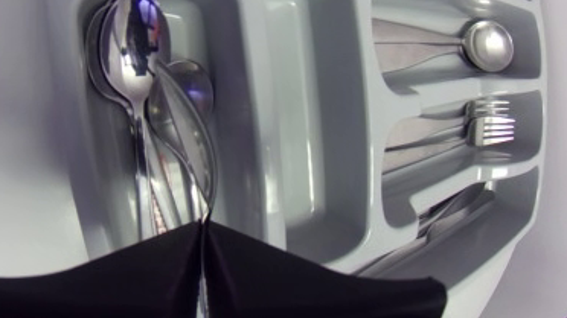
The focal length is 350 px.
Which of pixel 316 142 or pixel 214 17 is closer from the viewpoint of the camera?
pixel 214 17

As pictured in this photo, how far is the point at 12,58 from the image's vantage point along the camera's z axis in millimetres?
106

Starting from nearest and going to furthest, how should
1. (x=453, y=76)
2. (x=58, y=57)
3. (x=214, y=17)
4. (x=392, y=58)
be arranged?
(x=58, y=57) < (x=214, y=17) < (x=392, y=58) < (x=453, y=76)

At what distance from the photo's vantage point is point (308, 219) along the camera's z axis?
17.7 cm

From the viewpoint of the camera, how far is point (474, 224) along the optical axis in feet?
0.893

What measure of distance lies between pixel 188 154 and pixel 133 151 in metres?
0.029

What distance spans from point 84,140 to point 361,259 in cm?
13.2

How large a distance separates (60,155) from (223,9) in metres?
0.091

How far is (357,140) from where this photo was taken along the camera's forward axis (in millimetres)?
155

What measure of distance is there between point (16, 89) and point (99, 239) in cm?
7.3

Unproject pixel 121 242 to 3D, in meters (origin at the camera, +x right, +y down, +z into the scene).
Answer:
(-0.064, 0.035, 0.127)

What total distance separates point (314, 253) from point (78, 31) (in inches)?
5.34

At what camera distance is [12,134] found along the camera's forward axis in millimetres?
112

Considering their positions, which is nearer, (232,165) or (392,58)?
(232,165)

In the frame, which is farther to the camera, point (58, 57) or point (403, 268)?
point (403, 268)

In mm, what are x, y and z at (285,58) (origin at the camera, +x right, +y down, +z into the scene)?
(2, -47, 158)

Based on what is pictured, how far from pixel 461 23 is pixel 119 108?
26.0 centimetres

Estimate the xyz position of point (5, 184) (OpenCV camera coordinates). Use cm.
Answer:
(-11.7, 1.3, 11.3)

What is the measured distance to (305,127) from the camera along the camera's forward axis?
0.557 feet

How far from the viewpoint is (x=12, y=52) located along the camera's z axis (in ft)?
0.345

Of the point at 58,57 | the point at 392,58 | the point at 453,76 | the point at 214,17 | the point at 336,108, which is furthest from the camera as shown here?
the point at 453,76

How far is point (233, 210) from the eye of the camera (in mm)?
154

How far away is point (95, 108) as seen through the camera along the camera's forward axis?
0.360 feet
